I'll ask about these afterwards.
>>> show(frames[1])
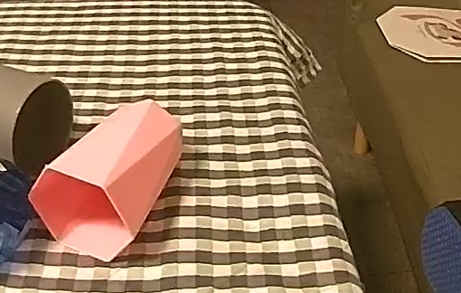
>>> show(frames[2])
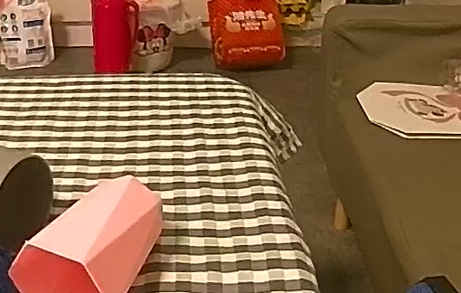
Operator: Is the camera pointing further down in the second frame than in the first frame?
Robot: no
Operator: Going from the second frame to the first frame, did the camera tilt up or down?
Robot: down
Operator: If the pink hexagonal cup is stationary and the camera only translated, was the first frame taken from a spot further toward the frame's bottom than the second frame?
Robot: yes
